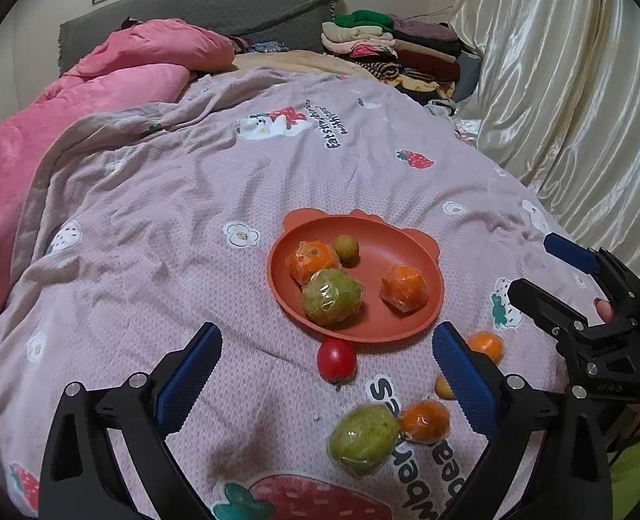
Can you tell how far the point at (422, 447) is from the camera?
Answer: 15.4 centimetres
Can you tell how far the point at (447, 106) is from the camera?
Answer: 131.5 centimetres
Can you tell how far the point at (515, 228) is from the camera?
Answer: 32.2 centimetres
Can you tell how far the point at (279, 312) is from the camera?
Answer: 21.1 centimetres
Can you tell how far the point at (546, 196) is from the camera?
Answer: 107.6 centimetres
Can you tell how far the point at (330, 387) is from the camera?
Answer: 17.9 centimetres
